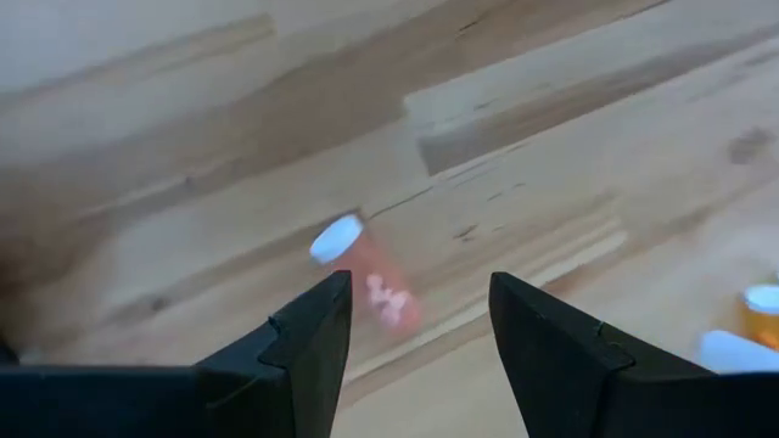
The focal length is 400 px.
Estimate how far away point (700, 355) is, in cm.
28.3
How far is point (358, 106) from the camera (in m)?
0.202
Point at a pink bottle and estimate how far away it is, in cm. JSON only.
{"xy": [345, 250], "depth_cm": 21.2}
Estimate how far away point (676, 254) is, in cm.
27.0
